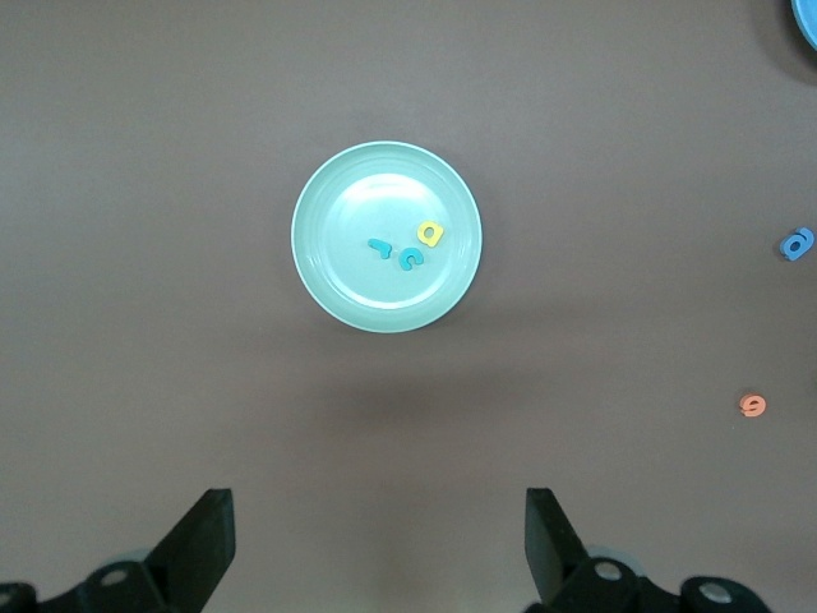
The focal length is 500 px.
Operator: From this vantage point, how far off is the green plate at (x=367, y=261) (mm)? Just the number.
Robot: 536
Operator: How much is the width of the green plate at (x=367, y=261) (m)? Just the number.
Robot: 0.196
